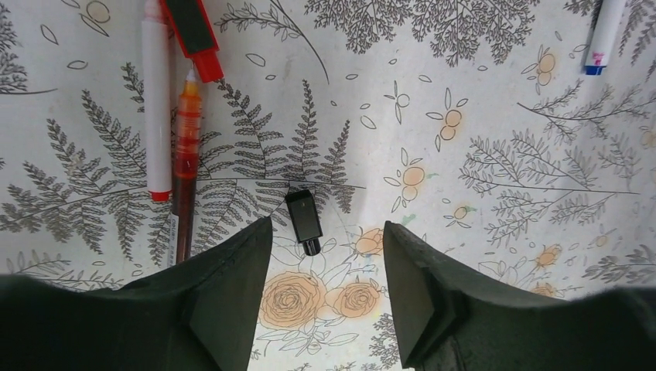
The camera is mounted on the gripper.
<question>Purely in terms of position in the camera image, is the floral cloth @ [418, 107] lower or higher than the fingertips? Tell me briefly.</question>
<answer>The floral cloth @ [418, 107] is higher in the camera image.</answer>
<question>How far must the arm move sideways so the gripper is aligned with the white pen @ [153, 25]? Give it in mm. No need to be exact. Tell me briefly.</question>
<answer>63 mm left, approximately.</answer>
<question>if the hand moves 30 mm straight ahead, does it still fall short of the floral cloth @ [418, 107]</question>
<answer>Yes</answer>
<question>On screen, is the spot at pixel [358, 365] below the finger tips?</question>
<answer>Yes.</answer>
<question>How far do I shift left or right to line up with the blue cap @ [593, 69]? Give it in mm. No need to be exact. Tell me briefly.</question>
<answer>It comes to 147 mm right.</answer>
